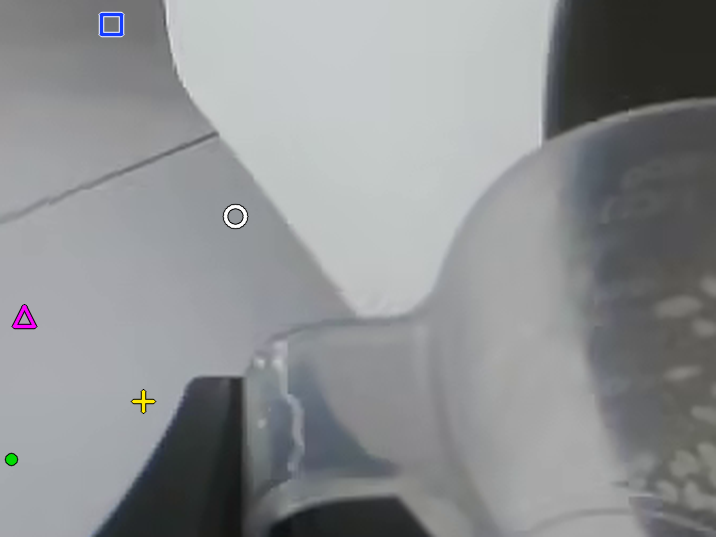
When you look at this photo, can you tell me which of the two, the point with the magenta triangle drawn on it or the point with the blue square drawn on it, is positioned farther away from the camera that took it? Looks like the point with the blue square drawn on it.
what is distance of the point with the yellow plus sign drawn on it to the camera 65.7 cm from the camera.
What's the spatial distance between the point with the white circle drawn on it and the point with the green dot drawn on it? They're about 22.3 cm apart.
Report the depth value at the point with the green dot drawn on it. I'd estimate 62.9 cm.
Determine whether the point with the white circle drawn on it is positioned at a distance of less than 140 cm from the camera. Yes.
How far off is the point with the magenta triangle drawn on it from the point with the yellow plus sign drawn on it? I'd say 10.7 cm.
